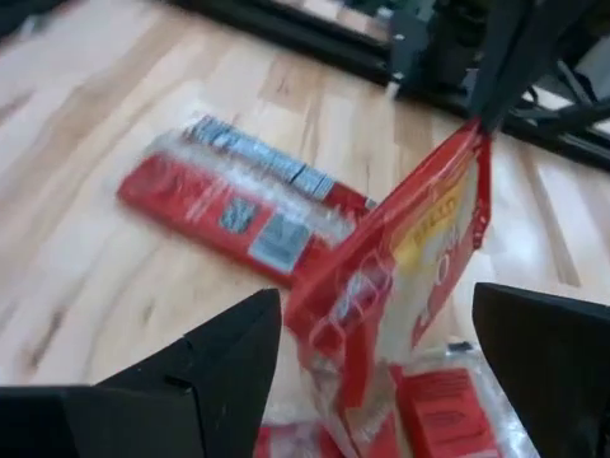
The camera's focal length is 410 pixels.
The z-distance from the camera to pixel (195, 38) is forty-three centimetres.
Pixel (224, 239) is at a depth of twenty-five centimetres.
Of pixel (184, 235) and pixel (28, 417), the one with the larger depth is pixel (184, 235).
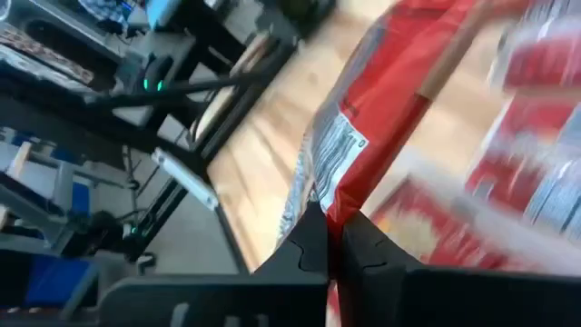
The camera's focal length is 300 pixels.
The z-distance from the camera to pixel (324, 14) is fifty-four centimetres.
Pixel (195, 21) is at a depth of eighty-four centimetres.
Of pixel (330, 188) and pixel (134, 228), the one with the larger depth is pixel (134, 228).
